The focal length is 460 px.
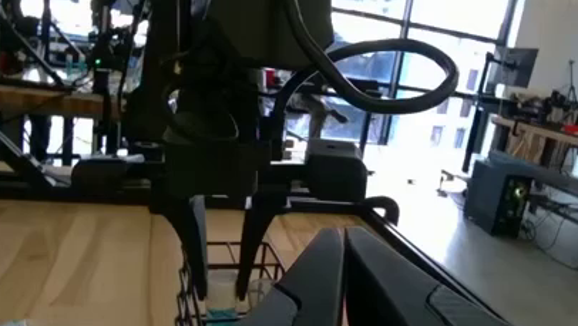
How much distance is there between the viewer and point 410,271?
79mm

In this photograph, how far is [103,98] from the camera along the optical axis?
5.171ft

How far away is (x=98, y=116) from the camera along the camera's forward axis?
156.4 cm

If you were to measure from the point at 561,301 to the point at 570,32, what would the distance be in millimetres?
3706

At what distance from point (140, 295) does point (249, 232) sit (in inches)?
8.48

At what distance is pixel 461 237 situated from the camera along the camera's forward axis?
3.109 meters

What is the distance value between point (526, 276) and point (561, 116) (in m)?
1.597

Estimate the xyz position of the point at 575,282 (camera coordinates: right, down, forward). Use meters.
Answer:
(1.700, 0.708, 2.648)

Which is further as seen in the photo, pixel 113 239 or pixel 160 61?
pixel 113 239

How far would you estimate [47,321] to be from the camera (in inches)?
16.12

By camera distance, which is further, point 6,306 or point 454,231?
point 454,231

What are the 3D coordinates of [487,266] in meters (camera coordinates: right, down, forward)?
(1.181, 0.618, 2.692)

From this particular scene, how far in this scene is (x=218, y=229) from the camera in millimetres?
657

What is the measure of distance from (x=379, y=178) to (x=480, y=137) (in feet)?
3.452

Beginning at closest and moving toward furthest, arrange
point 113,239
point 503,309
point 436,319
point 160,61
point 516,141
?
point 436,319, point 160,61, point 113,239, point 503,309, point 516,141

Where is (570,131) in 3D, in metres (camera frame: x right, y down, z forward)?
(1.985, -0.221, 3.180)

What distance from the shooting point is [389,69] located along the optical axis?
5.018 metres

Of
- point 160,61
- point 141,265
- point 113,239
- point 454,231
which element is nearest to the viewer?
point 160,61

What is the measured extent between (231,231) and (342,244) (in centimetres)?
57.6

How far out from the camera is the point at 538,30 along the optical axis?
4.926 metres

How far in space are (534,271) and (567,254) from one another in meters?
0.473

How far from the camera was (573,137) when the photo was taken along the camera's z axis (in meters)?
3.023
